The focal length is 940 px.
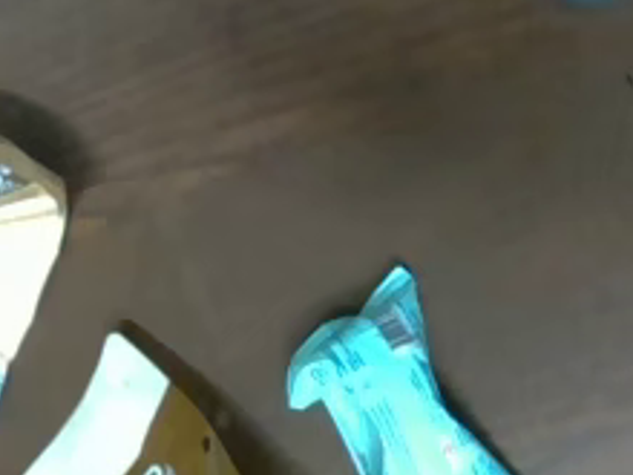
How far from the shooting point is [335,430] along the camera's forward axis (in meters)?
0.430

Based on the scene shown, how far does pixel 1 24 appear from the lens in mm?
525

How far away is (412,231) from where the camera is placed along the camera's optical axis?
44.5cm

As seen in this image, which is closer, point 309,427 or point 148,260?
point 309,427

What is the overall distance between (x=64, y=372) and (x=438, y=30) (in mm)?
249

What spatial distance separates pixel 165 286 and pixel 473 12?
196mm

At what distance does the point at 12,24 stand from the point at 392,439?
0.320 metres

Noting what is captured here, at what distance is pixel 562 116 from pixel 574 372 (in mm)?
115

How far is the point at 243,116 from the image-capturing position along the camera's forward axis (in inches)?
18.81

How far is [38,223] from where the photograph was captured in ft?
1.505

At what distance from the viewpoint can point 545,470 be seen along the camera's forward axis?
40.7 centimetres

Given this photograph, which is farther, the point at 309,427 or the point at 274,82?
the point at 274,82

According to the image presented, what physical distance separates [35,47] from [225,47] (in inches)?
4.41

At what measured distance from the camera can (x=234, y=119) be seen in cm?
47.8

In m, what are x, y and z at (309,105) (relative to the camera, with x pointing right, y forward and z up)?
(-0.005, 0.471, 0.064)

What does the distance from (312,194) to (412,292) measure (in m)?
0.072

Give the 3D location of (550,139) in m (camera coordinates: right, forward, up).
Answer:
(0.103, 0.441, 0.043)

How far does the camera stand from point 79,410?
45.8 centimetres

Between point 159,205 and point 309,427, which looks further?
point 159,205

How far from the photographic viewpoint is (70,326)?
0.472 metres

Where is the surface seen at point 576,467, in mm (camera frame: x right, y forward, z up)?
(110, 405, -99)
